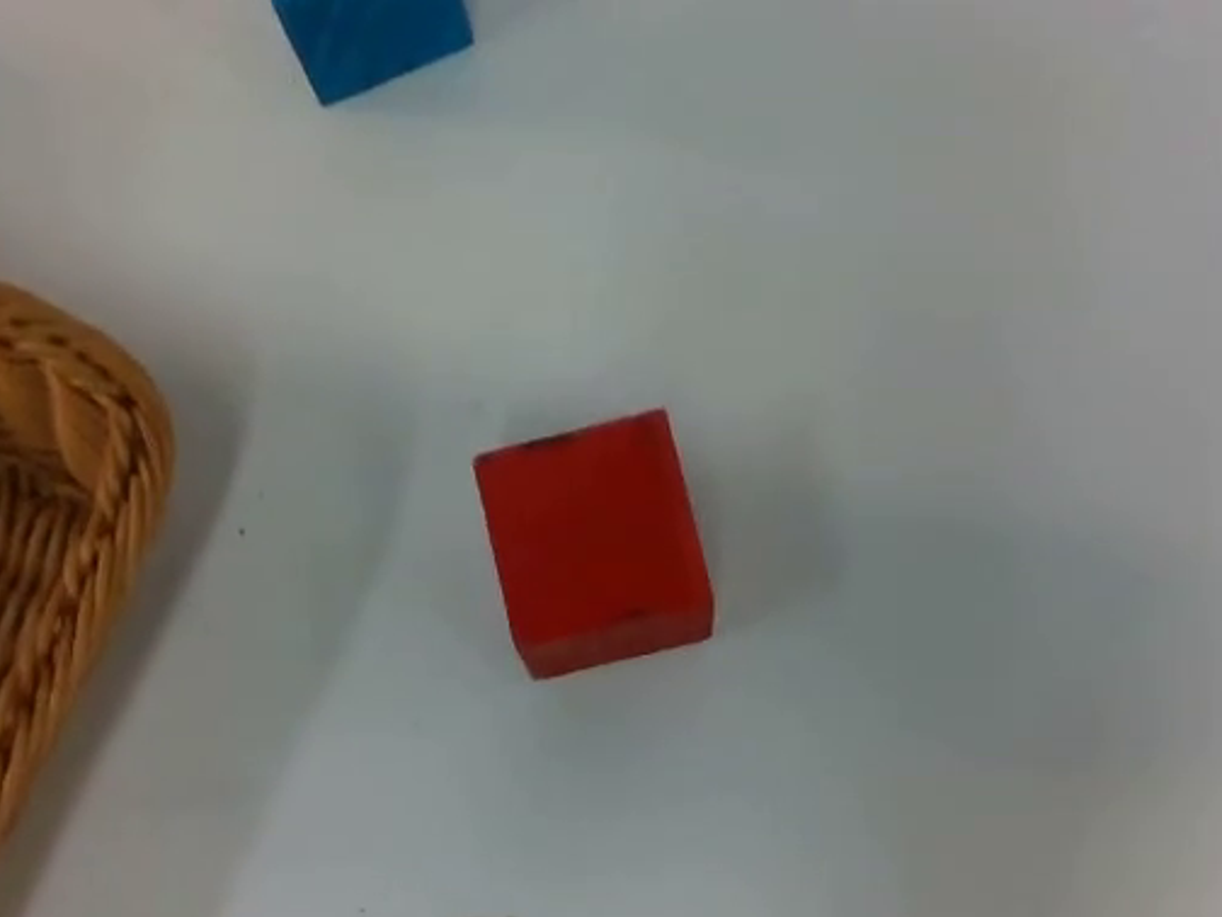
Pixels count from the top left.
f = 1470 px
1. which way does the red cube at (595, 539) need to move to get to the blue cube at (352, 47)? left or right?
left
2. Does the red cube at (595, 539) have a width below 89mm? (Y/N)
Y
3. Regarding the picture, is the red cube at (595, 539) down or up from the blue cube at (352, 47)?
down
